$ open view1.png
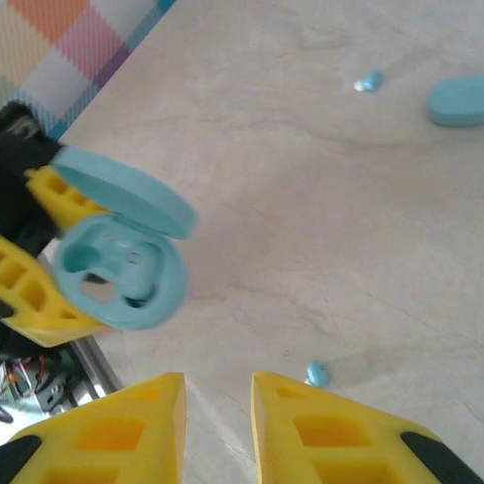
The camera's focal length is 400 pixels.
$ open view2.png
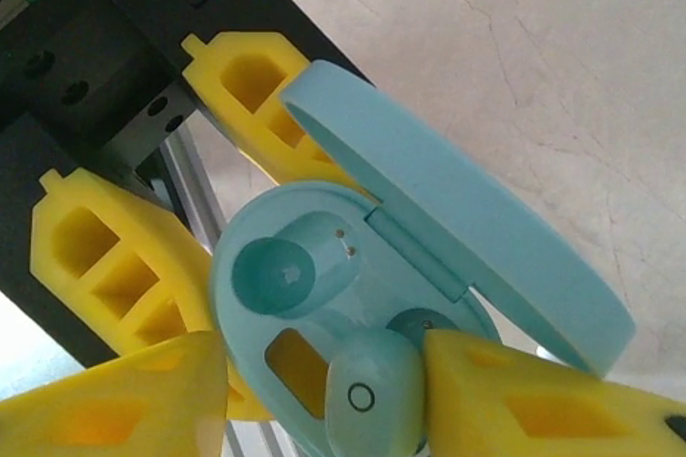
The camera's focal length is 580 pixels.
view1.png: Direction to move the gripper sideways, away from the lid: right.
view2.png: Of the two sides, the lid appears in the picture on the right.
